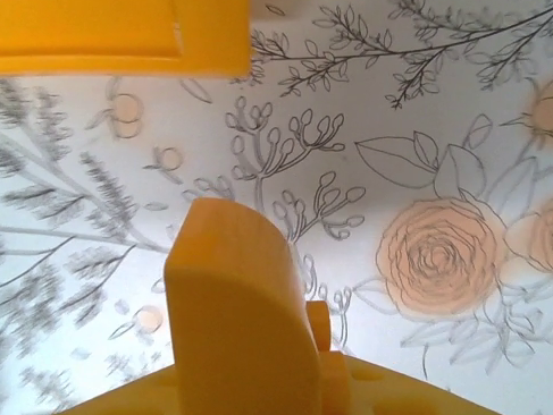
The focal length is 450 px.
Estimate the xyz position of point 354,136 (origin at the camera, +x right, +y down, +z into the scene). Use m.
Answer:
(0.023, -0.021, 0.134)

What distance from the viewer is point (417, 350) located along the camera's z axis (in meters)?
0.147

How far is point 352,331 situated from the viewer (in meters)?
0.146

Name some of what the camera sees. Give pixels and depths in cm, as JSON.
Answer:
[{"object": "orange-yellow bin", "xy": [42, 17], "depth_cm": 9.0}]

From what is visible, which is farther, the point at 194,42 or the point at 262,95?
the point at 262,95

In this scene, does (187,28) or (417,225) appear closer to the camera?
(187,28)

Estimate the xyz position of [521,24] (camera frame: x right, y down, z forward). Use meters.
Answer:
(0.070, -0.052, 0.127)

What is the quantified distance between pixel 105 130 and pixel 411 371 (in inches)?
4.97

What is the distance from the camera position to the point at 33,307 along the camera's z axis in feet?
0.483

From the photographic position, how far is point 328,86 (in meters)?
0.132

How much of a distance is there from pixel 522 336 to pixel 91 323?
143 mm

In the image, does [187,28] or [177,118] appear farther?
[177,118]

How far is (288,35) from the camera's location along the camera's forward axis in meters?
0.129

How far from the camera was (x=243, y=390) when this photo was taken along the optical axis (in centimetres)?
5.8

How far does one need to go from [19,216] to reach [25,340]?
0.045m

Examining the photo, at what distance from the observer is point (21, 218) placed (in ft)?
0.464

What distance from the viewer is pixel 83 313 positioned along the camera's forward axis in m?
0.147

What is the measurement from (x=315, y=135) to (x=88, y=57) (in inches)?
2.61
